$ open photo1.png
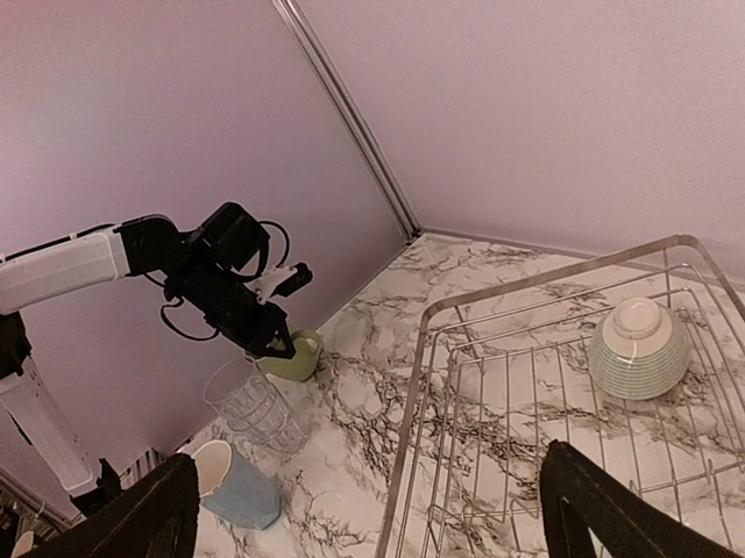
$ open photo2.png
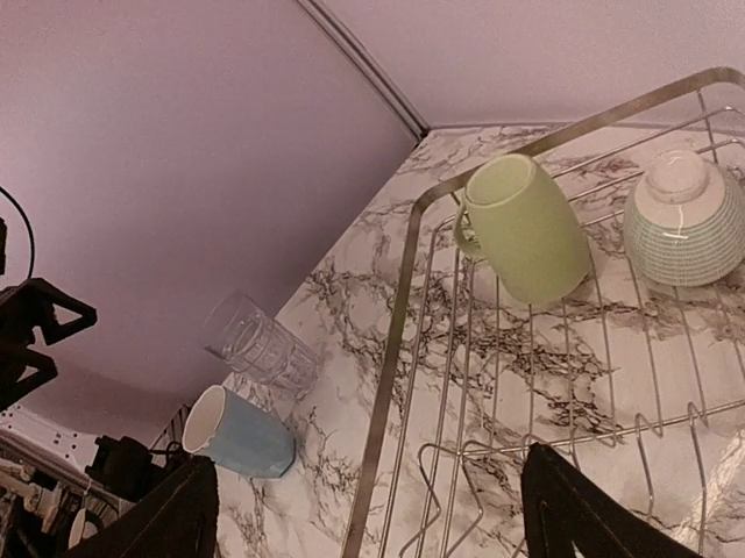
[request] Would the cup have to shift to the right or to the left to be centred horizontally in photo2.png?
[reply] Left.
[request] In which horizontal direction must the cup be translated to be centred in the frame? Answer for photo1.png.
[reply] Right.
